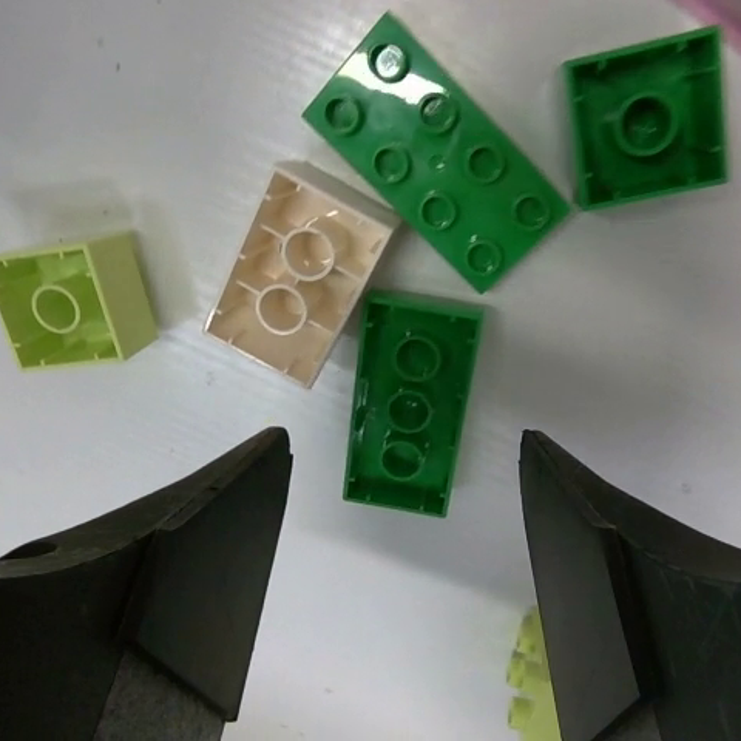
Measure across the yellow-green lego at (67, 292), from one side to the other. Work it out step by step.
True size: about 3.2 cm
Opposite edges: (59, 244), (79, 363)
Size in the image = sqrt((79 - 59)^2 + (363 - 244)^2) = 121 px
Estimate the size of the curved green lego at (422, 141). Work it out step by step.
True size: about 6.3 cm
Opposite edges: (344, 63), (530, 249)
Size in the image = sqrt((530 - 344)^2 + (249 - 63)^2) = 263 px
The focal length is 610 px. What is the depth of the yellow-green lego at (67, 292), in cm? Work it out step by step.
Distance from the camera = focal length * true size / size in the image = 610 * 3.2 / 121 = 16.1 cm
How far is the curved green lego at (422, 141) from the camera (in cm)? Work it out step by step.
Distance from the camera = focal length * true size / size in the image = 610 * 6.3 / 263 = 14.6 cm
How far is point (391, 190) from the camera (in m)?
0.149
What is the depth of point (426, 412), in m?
0.169
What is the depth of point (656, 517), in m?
0.090
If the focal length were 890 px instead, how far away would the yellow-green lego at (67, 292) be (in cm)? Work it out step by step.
Distance from the camera = focal length * true size / size in the image = 890 * 3.2 / 121 = 23.5 cm
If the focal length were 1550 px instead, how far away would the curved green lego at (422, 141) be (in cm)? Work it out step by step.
Distance from the camera = focal length * true size / size in the image = 1550 * 6.3 / 263 = 37.1 cm
